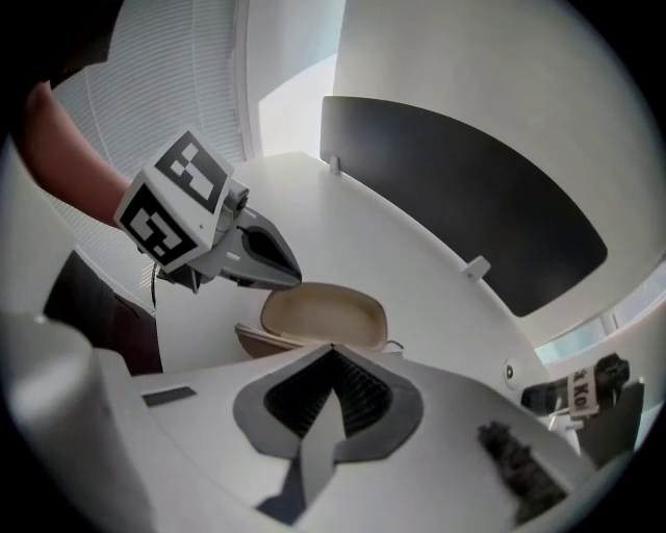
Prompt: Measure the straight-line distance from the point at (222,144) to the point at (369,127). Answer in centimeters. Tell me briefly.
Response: 58.5 centimeters

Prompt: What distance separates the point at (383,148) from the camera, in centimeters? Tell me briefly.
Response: The camera is 32.3 centimeters from the point at (383,148).

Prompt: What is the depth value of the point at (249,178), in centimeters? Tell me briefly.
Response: Approximately 46.6 centimeters.

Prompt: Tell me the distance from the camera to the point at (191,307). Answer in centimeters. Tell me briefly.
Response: Close to 21.1 centimeters.

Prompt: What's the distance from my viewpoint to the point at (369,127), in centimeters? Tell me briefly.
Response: Close to 31.5 centimeters.

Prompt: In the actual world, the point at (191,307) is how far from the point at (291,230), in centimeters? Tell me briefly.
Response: approx 24.3 centimeters

